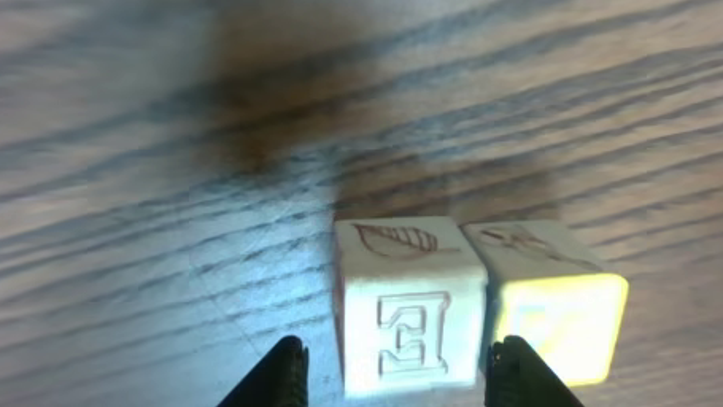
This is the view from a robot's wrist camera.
<question>Which is nearer to the camera, would you say: the surface at (472, 328) or the surface at (40, 380)?</question>
<answer>the surface at (472, 328)</answer>
<question>How far off is the surface at (466, 307) from whoever took this picture? Roughly is fine.</question>
<answer>11 centimetres</answer>
<question>Judge whether the surface at (444, 115) lies more than 9.8 centimetres away from the camera. Write 1 for yes and 0 for no.</question>
<answer>1</answer>
